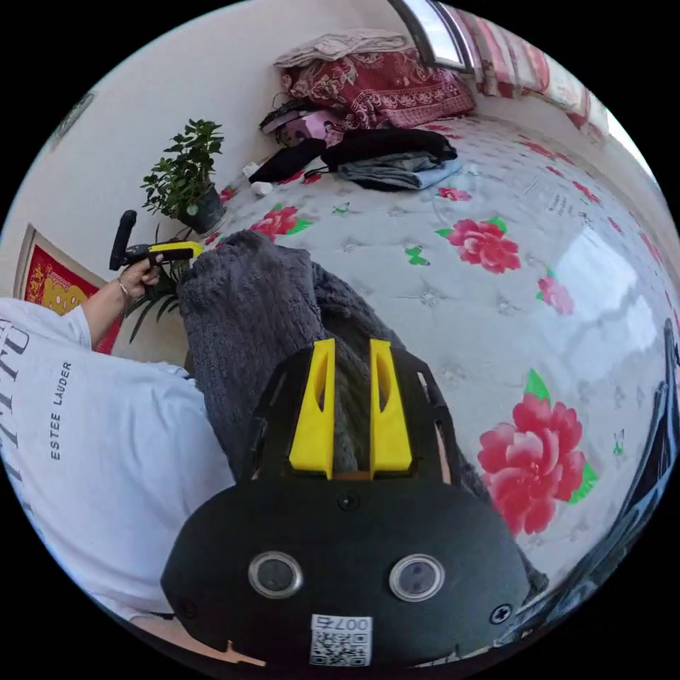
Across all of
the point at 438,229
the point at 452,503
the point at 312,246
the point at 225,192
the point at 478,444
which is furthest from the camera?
the point at 225,192

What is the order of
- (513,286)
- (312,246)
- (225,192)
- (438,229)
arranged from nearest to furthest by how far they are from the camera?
(513,286)
(438,229)
(312,246)
(225,192)

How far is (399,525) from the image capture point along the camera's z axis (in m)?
0.038

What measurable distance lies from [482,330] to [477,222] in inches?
9.60

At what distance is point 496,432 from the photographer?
187 mm

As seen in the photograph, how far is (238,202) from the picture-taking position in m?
0.671

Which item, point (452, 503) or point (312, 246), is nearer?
point (452, 503)

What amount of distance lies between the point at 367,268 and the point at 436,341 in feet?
0.557

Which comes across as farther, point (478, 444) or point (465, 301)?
point (465, 301)

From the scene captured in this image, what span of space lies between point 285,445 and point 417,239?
38.2 centimetres

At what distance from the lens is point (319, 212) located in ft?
1.417

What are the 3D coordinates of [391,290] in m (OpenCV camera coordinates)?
(0.075, -0.091, 0.299)

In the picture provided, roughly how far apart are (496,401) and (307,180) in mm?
784

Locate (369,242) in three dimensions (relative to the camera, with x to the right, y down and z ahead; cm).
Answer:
(5.0, -20.1, 34.8)

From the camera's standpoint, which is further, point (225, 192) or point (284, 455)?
point (225, 192)

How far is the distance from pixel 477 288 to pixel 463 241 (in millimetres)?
106

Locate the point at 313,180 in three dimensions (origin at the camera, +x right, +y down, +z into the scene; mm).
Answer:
(-99, -561, 525)

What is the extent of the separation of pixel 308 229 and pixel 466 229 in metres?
0.341

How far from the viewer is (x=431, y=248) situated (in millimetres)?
305

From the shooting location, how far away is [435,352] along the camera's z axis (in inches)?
9.70

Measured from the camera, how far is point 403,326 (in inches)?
10.71

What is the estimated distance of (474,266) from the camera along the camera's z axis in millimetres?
270

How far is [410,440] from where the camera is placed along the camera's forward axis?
0.213ft
